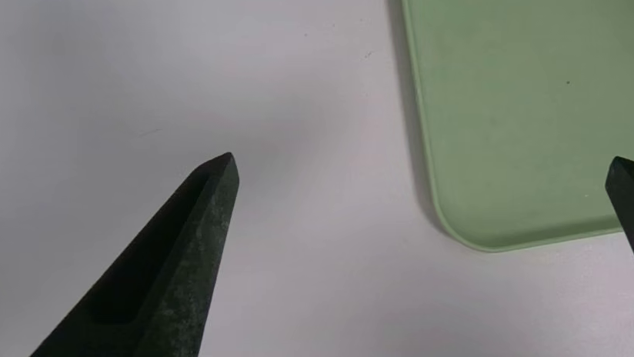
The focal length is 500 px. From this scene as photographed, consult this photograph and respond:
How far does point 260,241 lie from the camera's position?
0.932 feet

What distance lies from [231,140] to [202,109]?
0.93 inches

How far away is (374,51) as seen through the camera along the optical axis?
279 millimetres

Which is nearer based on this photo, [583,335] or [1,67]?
[583,335]

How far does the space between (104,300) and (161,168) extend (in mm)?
214

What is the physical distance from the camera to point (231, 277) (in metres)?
0.286

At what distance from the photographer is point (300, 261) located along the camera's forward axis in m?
0.282

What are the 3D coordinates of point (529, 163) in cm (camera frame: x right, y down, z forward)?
(12.1, -0.9, 26.9)

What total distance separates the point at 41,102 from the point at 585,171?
308 millimetres

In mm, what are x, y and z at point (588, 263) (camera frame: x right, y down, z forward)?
(156, 49, 267)

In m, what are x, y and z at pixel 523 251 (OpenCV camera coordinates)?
(0.118, 0.042, 0.270)

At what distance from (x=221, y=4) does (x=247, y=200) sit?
4.34 inches

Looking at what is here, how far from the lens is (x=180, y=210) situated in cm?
10.4

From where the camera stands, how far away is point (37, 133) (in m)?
0.296

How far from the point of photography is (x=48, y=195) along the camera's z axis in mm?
295

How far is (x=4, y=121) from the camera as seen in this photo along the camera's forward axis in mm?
298

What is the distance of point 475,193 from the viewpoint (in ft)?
0.890

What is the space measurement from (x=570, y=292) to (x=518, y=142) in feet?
0.301

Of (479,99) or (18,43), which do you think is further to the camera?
(18,43)

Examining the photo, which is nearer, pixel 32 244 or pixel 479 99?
pixel 479 99
